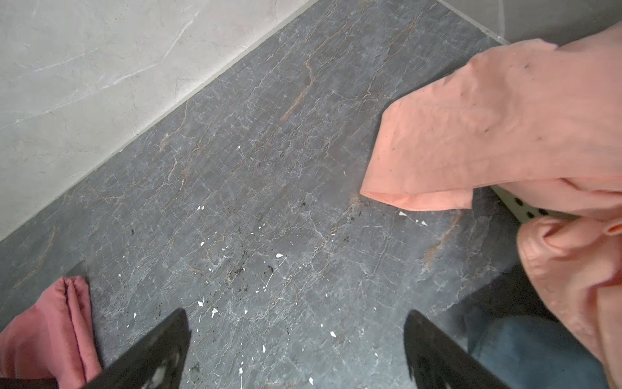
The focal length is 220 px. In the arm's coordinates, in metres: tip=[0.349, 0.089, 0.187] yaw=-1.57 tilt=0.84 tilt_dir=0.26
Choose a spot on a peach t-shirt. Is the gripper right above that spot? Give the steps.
Peach t-shirt: pixel (488, 135)
Spot straight below the gripper: (337, 291)
Error right in the image ≈ 0.143 m
Error up in the image ≈ 0.121 m
Image right, in the arm's axes = (cos(yaw), sin(yaw)) = (cos(-1.57), sin(-1.57)) = (0.001, -1.000)
Image up, in the arm's axes = (-sin(yaw), cos(yaw)) = (1.000, 0.001)
Move = error right × image right + error up × image up = 0.143 × (0.001, -1.000) + 0.121 × (1.000, 0.001) = (0.121, -0.143) m
Goal = tip + move = (0.349, 0.089) + (0.121, -0.143) = (0.470, -0.054) m
Length of the move = √(0.121² + (-0.143)²) = 0.187 m
Lined up (within 0.02 m)? 0.187 ≥ 0.02, so no
